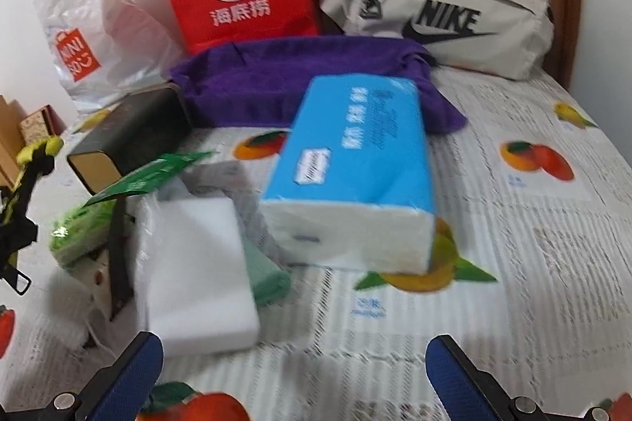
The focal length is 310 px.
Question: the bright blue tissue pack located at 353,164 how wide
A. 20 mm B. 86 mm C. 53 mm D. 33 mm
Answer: B

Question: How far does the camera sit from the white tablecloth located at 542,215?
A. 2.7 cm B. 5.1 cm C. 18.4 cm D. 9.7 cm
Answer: C

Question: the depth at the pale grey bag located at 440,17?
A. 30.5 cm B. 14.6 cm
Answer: A

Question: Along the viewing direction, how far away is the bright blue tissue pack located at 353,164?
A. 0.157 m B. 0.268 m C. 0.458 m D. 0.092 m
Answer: A

